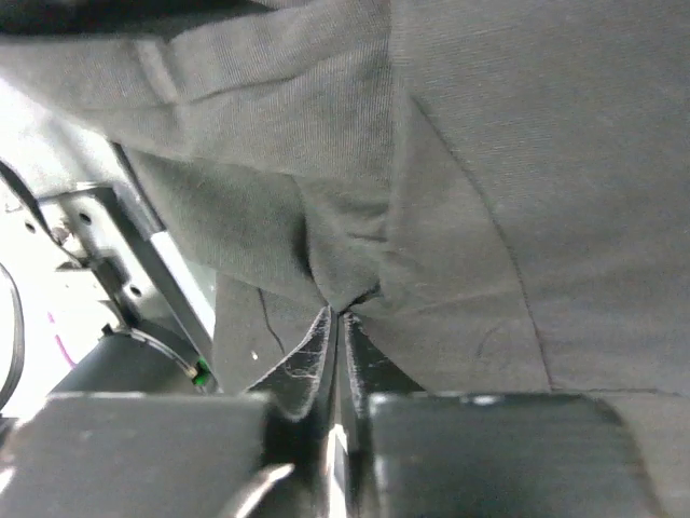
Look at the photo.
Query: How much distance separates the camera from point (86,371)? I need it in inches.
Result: 7.4 in.
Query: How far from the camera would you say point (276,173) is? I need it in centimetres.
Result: 14.9 cm.
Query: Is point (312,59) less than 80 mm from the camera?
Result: No.
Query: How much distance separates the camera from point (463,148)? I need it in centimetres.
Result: 11.0 cm.
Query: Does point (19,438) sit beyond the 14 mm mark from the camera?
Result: Yes.
